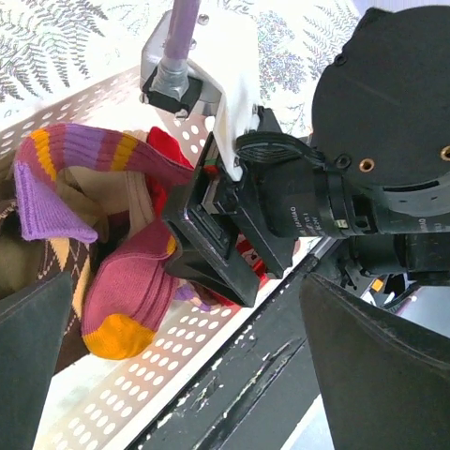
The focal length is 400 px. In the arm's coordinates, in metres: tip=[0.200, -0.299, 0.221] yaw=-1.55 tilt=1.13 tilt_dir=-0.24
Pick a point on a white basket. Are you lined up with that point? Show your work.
White basket: at (100, 422)
Where the gripper would land if lowered straight down: (65, 294)
Gap right in the picture ≈ 0.020 m
Gap up in the picture ≈ -0.091 m
Picture right, in the arm's axes = (cos(yaw), sin(yaw)) = (cos(-1.55), sin(-1.55)) = (0.021, -1.000)
Picture up, in the arm's axes = (-sin(yaw), cos(yaw)) = (1.000, 0.021)
Move = gap right × picture right + gap up × picture up = 0.020 × (0.021, -1.000) + (-0.091) × (1.000, 0.021) = (-0.091, -0.022) m
New position = tip + move = (0.200, -0.299) + (-0.091, -0.022) = (0.109, -0.321) m
Distance to move = √((-0.091)² + (-0.022)²) = 0.094 m
Lined up (within 0.02 m)? 0.094 ≥ 0.02, so no
